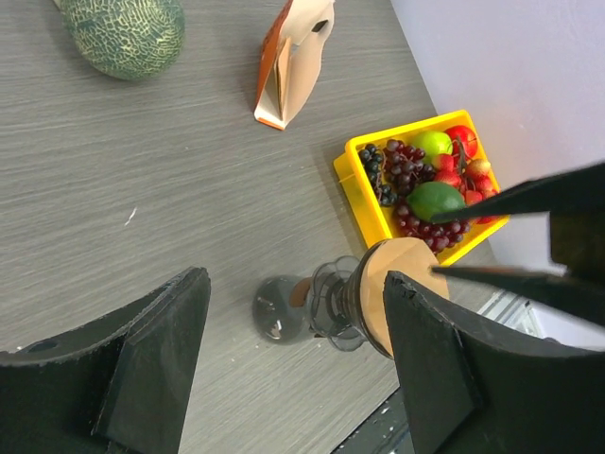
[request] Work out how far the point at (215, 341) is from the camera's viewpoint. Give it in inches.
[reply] 17.1
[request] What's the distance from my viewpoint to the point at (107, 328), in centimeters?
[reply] 8.4
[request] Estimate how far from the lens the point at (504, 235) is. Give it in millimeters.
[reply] 830
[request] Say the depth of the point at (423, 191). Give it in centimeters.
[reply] 58.9
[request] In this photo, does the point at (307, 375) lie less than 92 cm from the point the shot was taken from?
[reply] Yes
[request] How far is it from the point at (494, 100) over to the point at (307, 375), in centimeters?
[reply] 65.2
